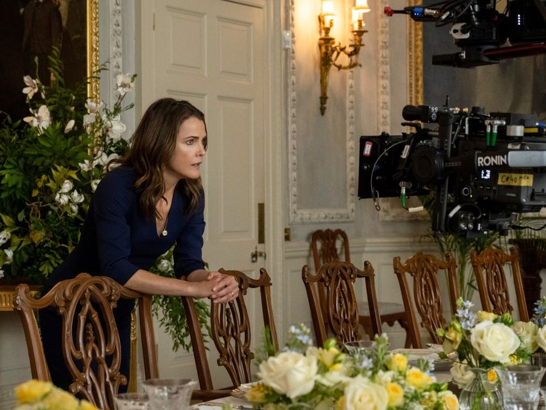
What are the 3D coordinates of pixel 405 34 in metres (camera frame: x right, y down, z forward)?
(0.93, -1.20, 6.58)

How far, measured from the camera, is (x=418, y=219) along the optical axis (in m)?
6.63

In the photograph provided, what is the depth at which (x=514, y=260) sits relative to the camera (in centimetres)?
429

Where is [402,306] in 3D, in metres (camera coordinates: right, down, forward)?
(0.84, 0.66, 6.06)

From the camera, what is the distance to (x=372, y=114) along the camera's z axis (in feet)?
21.5

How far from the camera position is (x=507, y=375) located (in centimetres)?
180

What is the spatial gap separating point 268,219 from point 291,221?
248mm

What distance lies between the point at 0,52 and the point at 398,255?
3.34 metres

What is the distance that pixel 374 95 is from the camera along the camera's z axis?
6574mm

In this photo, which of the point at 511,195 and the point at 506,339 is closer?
the point at 506,339

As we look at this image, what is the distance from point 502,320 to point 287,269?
395 cm

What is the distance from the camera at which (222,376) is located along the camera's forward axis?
18.3 feet

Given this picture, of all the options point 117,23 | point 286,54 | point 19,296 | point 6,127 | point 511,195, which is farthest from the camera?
point 286,54

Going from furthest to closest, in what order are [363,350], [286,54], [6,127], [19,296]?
[286,54] → [6,127] → [19,296] → [363,350]

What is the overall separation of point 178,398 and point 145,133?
1.55 m

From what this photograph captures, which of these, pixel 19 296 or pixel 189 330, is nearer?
pixel 19 296

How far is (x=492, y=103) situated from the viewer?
21.5 ft

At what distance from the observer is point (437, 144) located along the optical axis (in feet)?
10.2

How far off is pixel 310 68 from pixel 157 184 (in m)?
3.39

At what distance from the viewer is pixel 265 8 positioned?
5813 millimetres

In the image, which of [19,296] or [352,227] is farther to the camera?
[352,227]

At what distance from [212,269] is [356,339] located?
2.09m

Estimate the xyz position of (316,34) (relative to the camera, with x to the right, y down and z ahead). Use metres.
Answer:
(0.29, -1.14, 6.21)
